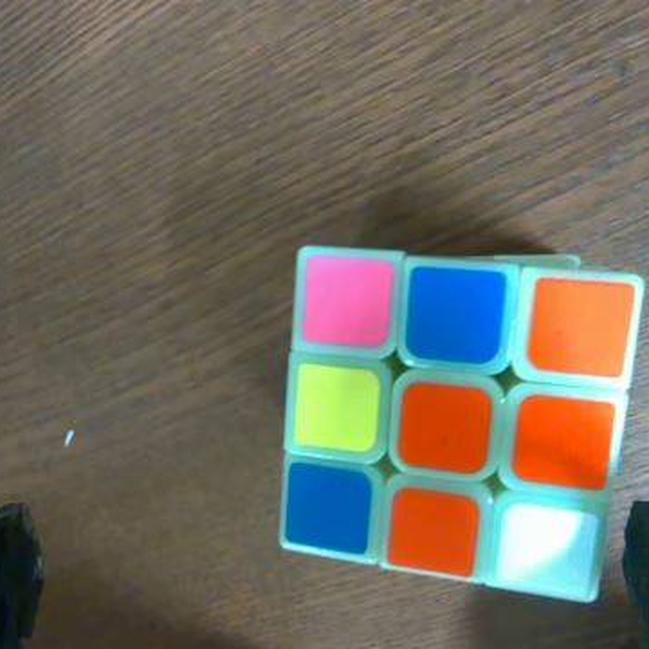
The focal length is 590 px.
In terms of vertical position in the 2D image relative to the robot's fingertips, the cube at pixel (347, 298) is further up.
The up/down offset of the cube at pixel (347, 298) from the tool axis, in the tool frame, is 3.3 cm up.
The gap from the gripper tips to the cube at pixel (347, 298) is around 4.0 cm.
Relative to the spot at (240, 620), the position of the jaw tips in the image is higher.
